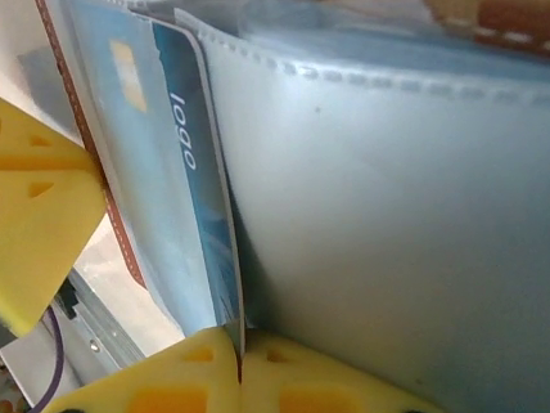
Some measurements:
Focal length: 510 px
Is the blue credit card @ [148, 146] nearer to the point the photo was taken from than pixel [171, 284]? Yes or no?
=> Yes
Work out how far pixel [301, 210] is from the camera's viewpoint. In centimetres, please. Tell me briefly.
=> Roughly 6 cm.
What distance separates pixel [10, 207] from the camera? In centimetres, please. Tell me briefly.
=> I'd estimate 11 cm.
